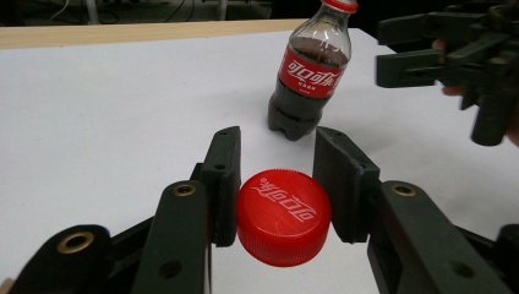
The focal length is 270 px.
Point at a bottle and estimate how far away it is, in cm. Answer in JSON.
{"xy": [317, 52], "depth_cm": 23.3}
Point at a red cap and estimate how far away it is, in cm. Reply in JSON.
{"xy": [283, 202], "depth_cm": 8.4}
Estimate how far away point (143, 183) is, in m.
0.230
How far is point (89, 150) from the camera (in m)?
0.240
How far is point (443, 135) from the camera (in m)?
0.392
